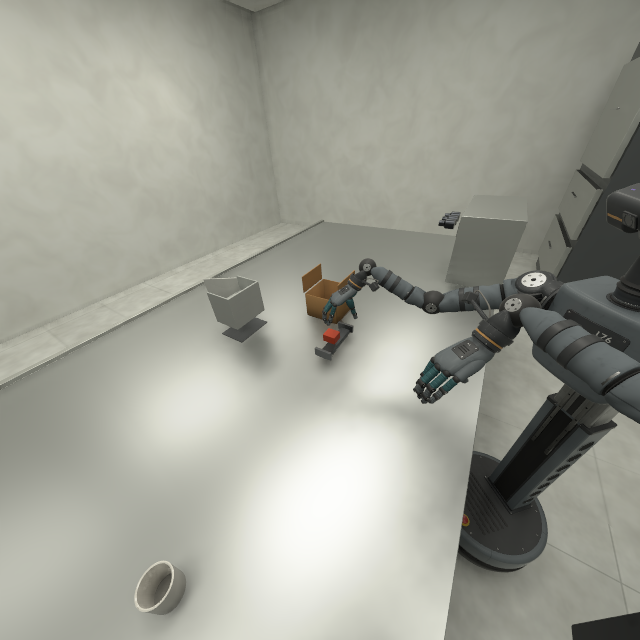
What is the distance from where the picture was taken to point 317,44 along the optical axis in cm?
378.4

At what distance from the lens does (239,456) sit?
762 millimetres

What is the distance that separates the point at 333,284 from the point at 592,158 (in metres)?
2.97

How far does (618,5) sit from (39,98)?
5.66 metres

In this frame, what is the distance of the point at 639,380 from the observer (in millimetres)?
318

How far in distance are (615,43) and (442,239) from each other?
284.4 cm

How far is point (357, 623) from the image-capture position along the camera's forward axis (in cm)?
48.9

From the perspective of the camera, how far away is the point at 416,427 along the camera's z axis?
80.1 centimetres

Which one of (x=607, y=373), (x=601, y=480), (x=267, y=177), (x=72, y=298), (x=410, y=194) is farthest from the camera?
(x=267, y=177)

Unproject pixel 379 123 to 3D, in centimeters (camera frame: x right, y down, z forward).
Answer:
(91.2, -301.1, 389.3)

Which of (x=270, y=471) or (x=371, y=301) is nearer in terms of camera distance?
(x=270, y=471)

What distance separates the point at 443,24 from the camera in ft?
9.95

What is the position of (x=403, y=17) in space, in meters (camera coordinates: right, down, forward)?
(1.044, -3.782, 3.176)

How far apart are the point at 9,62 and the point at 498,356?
510.9cm

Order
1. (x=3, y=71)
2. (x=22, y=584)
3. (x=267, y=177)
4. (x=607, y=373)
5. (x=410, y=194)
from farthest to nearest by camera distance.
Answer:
(x=267, y=177)
(x=410, y=194)
(x=3, y=71)
(x=22, y=584)
(x=607, y=373)

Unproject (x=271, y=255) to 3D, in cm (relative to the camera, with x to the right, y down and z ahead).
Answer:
(-39.1, -52.0, 204.7)

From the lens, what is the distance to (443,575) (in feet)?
1.75

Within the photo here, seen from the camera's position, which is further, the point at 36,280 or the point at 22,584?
the point at 36,280

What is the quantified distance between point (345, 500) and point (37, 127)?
13.879 ft

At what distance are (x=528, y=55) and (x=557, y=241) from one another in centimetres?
214.1

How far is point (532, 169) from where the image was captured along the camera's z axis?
327.9 cm

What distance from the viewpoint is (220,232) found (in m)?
4.65

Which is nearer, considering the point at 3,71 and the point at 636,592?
the point at 636,592
